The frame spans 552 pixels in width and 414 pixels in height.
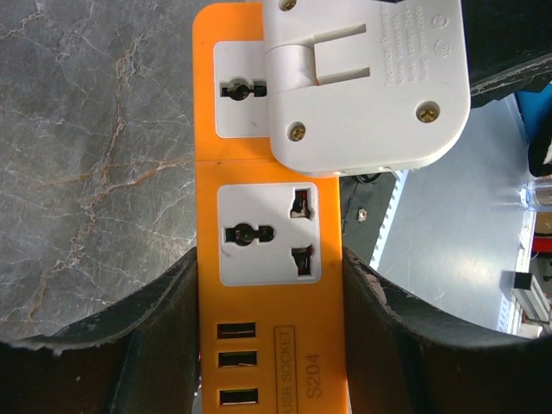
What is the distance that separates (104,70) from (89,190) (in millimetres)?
58

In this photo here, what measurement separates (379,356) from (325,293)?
0.037m

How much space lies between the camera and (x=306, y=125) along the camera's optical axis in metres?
0.114

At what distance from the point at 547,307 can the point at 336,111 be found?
2.400 ft

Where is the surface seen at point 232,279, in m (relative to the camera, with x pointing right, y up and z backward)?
(-0.014, -0.023, -0.121)

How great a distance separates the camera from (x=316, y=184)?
0.123 metres

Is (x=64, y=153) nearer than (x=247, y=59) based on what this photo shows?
No

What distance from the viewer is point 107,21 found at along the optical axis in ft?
0.591

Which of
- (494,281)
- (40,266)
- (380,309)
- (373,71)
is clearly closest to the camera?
(380,309)

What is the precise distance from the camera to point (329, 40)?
115 millimetres

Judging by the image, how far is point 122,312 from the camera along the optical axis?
84mm

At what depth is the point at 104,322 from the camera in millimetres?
78

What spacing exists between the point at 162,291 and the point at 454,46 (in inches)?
4.06

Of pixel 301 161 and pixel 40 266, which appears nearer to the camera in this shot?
pixel 301 161

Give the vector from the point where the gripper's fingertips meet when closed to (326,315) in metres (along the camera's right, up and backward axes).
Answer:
(0.018, -0.017, 0.026)

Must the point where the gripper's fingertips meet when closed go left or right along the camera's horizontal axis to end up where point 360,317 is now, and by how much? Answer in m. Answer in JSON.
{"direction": "right", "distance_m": 0.025}

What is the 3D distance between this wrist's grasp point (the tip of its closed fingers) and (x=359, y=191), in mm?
181

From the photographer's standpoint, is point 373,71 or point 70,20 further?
point 70,20

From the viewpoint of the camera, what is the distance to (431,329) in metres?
0.071

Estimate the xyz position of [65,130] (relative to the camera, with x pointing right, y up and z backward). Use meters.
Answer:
(-0.094, 0.034, -0.166)

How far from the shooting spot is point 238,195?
0.401 feet

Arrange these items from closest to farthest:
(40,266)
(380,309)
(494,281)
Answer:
(380,309), (40,266), (494,281)

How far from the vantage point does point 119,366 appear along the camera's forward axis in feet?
0.200

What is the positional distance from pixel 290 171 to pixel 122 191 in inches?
3.94

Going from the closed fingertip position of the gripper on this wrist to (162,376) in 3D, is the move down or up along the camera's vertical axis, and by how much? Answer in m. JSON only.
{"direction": "down", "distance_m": 0.019}

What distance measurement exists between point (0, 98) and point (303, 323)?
14.9 cm

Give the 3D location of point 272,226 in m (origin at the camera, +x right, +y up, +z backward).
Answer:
(-0.001, -0.006, -0.123)
